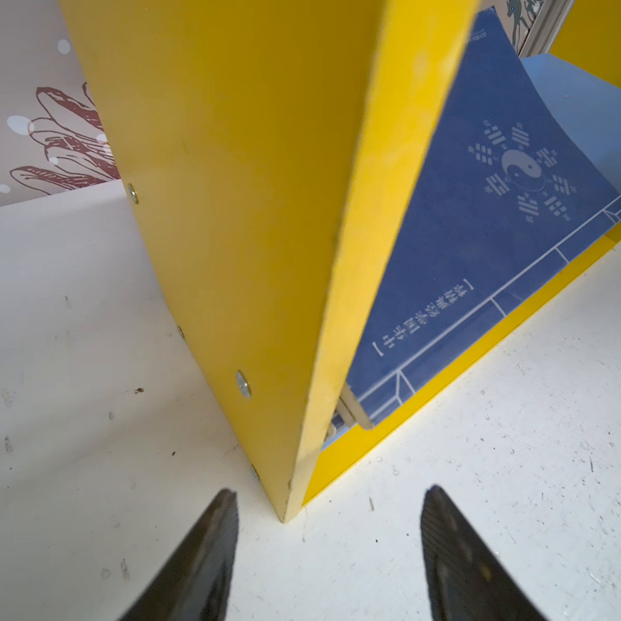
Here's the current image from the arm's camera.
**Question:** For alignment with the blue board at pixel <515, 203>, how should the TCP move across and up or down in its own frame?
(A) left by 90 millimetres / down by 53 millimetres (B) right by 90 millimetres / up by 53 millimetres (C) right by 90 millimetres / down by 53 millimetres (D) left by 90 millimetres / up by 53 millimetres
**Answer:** B

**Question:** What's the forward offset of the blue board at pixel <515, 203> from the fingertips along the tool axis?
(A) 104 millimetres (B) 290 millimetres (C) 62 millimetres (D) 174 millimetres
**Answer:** A

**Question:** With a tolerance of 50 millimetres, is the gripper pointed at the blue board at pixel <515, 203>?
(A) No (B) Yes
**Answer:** A

